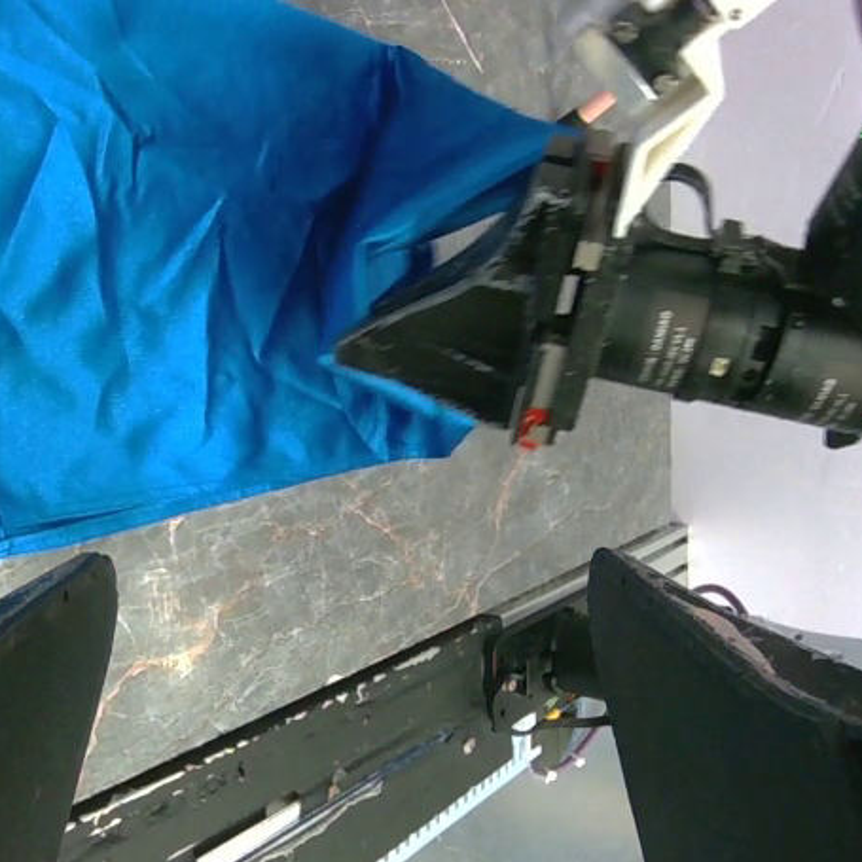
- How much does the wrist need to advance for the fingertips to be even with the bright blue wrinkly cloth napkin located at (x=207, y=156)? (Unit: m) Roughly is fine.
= 0.27
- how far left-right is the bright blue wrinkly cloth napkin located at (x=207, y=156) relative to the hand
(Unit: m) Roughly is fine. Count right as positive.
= -0.07
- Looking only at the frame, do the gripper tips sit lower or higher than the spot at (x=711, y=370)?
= lower
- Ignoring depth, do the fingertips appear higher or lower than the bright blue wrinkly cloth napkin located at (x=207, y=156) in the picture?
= lower
